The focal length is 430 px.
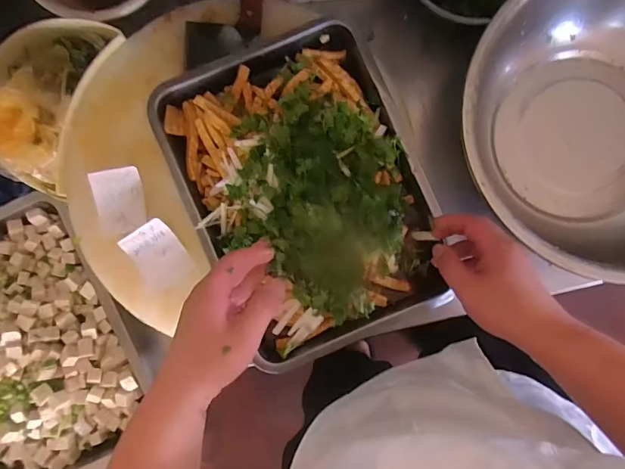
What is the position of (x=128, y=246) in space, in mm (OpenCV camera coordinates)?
(-246, 17, 571)

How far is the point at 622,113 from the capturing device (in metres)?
0.628

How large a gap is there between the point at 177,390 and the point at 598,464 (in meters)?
0.290

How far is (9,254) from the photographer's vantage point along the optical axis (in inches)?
24.44

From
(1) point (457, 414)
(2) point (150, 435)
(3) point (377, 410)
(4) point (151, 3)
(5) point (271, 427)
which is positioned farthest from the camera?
(5) point (271, 427)

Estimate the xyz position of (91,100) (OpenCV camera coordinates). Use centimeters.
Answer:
(-29.6, -17.8, 57.2)

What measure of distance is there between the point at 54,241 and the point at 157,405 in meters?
0.400

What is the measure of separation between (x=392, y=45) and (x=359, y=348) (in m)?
0.878

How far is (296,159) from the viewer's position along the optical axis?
475mm

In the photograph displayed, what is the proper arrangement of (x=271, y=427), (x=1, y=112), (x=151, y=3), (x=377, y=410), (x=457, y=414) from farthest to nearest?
(x=271, y=427)
(x=151, y=3)
(x=1, y=112)
(x=377, y=410)
(x=457, y=414)

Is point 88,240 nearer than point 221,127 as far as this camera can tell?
No

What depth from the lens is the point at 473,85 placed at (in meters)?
0.510

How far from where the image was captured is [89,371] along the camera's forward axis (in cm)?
61.5

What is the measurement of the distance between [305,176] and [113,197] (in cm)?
27.9

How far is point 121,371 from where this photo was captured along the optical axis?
614 mm

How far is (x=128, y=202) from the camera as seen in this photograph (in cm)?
57.7

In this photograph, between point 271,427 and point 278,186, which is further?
point 271,427

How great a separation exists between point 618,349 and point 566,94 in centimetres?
45.0

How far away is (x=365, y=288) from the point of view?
1.772 ft

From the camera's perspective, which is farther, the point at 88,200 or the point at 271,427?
the point at 271,427

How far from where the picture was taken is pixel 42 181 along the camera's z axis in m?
0.581

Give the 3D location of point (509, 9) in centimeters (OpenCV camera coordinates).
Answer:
(22.8, -26.1, 49.6)

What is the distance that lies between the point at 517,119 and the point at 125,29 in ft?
1.849
